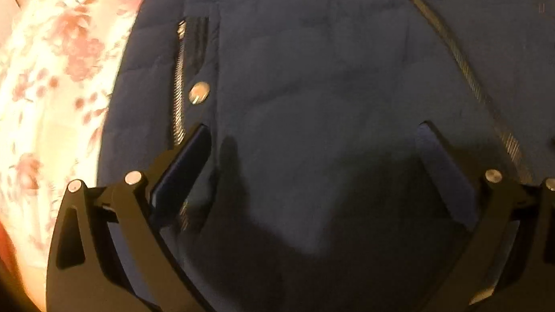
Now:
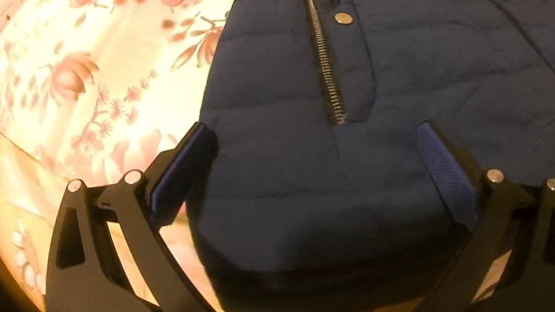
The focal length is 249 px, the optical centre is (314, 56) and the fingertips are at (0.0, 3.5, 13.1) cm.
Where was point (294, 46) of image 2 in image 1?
[152, 140]
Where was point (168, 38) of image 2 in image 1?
[81, 119]
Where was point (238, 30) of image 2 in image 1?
[114, 120]
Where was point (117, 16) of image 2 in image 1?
[41, 109]
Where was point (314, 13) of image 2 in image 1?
[178, 83]
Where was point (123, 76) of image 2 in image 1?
[59, 167]
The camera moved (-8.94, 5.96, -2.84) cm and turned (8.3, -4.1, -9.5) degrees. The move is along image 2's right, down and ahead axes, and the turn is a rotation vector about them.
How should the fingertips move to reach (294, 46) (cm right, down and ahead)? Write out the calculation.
In image 1: (152, 140)
Lens distortion: too large to triangulate
Depth by eye ≈ 15.7 cm
Right of the camera = (x − centre x) × depth ÷ focal length = (294 − 314) × 15.7 ÷ 249 = -1.3 cm
Down from the camera = (y − centre y) × depth ÷ focal length = (46 − 56) × 15.7 ÷ 249 = -0.6 cm
From the fingertips = (right, down, depth) − fingertips = (-1.3, -0.6, 15.7) − (0.0, 3.5, 13.1) = (-1.3, -4.1, 2.6) cm
Between the fingers? no
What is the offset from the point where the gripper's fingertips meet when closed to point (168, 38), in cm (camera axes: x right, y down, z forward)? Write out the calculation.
In image 1: (81, 119)
Lens distortion: too large to triangulate
Depth by eye ≈ 17.7 cm
Right of the camera ≈ -11.9 cm
Down from the camera ≈ -1.4 cm
From the fingertips = (right, down, depth) − fingertips = (-11.9, -1.4, 17.7) − (0.0, 3.5, 13.1) = (-11.9, -4.9, 4.6) cm
Between the fingers? no
